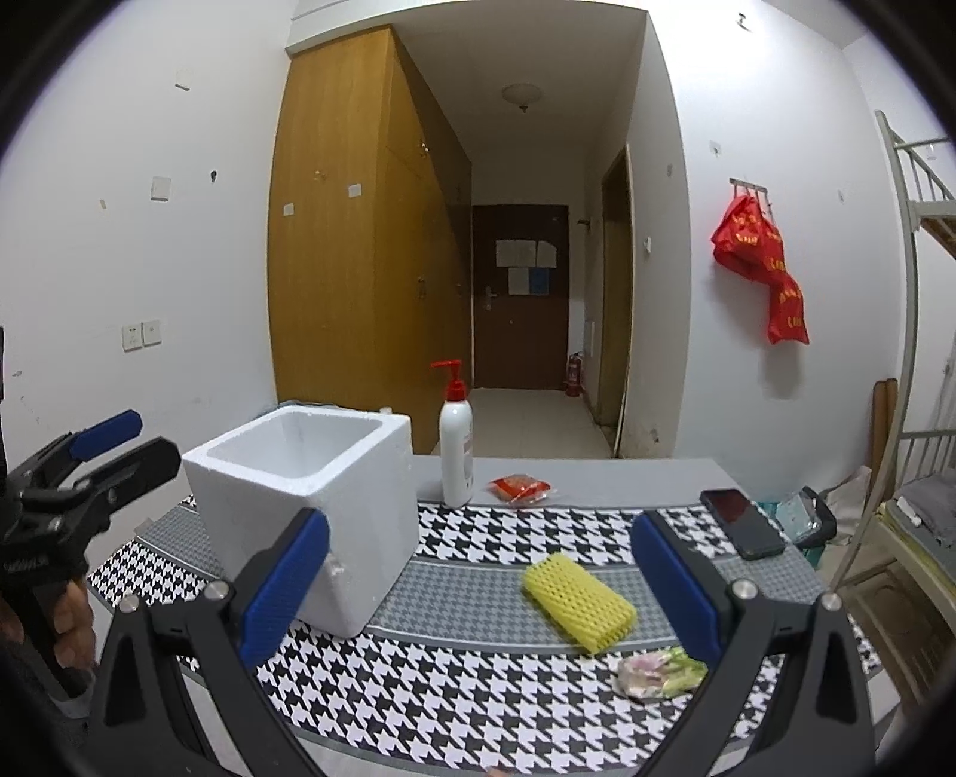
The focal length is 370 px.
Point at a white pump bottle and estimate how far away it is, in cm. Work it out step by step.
Location: (456, 446)
Edge pixels: (450, 359), (461, 506)
Size in pixels = √((461 − 450)² + (506 − 359)²) = 147 px
True size ≈ 19.9 cm
Depth = focal length × true size / size in pixels = 370 × 19.9 / 147 = 50.1 cm
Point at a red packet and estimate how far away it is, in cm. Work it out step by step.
Location: (518, 489)
Edge pixels: (490, 489), (550, 489)
Size in pixels = 550 − 490 = 60 px
True size ≈ 8.8 cm
Depth = focal length × true size / size in pixels = 370 × 8.8 / 60 = 54.3 cm
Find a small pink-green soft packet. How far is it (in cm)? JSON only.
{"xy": [658, 673], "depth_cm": 19.8}
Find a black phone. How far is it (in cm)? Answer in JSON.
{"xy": [741, 522], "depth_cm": 38.4}
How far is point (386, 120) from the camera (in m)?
1.26
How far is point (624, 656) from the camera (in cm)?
24.3
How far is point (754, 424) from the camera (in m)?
1.25
